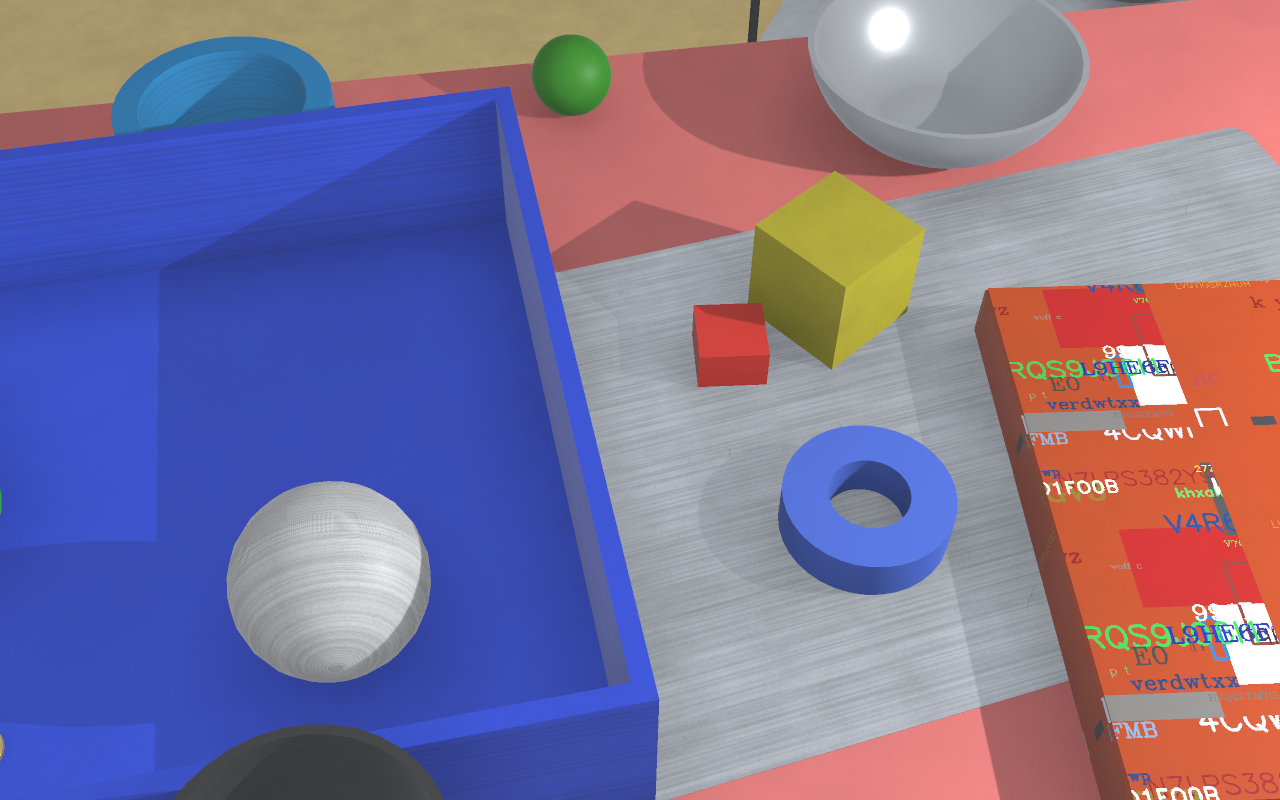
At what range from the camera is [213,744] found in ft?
1.604

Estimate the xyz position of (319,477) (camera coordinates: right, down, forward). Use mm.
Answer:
(-128, 31, 563)

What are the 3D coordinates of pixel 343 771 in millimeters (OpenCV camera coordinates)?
(-84, 105, 398)

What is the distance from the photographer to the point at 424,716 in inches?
19.54

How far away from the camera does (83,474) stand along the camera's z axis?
1.848 ft

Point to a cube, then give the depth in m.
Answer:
(834, 268), 0.574 m

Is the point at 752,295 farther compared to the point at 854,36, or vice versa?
the point at 854,36

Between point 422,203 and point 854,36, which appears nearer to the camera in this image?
point 422,203

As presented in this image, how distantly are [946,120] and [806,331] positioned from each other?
6.79 inches

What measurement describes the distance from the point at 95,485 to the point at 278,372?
3.42 inches

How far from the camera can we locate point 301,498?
475mm

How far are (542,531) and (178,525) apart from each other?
14.2 centimetres

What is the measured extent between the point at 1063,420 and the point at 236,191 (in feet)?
1.186

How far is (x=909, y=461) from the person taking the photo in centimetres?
55.0

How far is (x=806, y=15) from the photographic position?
2240mm

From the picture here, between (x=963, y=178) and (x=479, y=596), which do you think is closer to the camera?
(x=479, y=596)

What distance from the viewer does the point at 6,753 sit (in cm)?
48.6

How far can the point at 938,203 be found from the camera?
2.210ft
